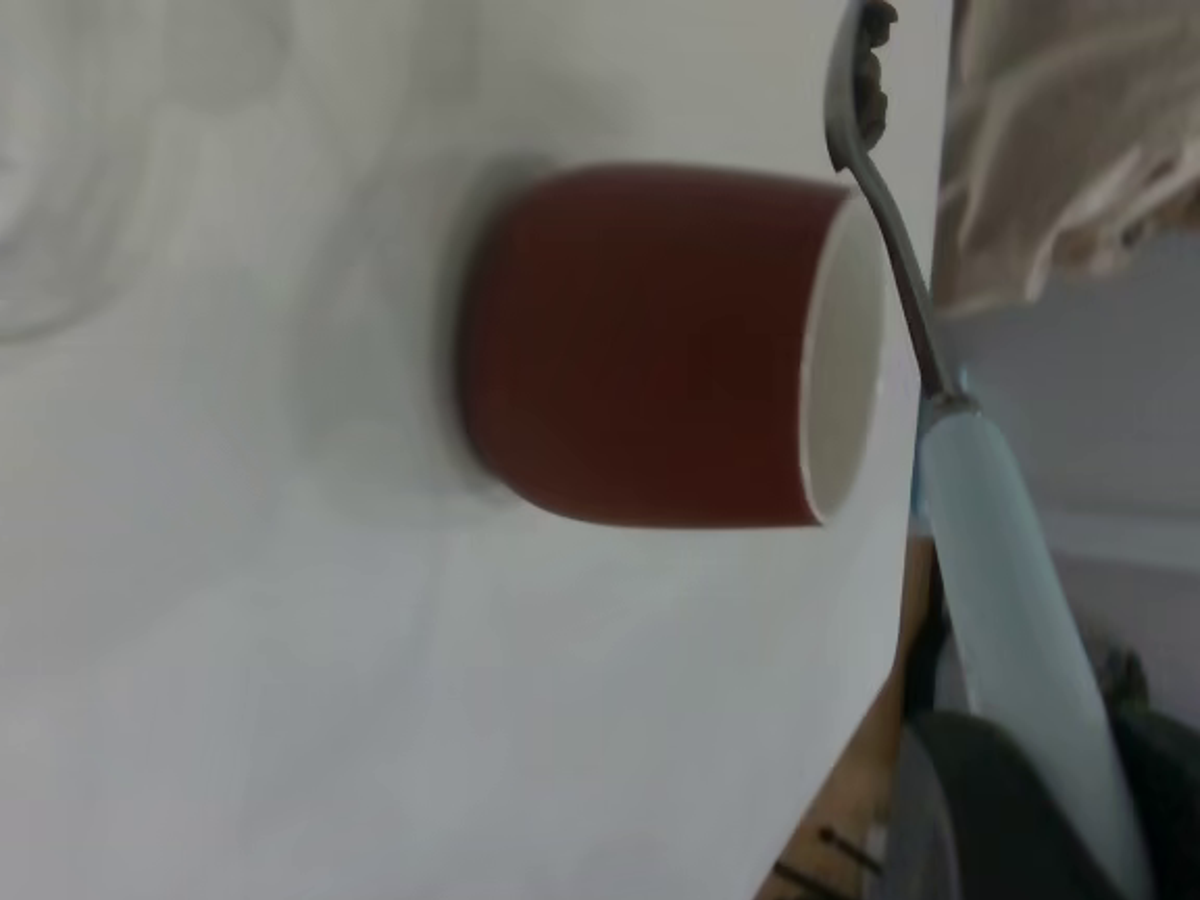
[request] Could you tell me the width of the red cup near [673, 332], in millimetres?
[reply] 115
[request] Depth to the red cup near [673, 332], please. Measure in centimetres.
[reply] 28.8
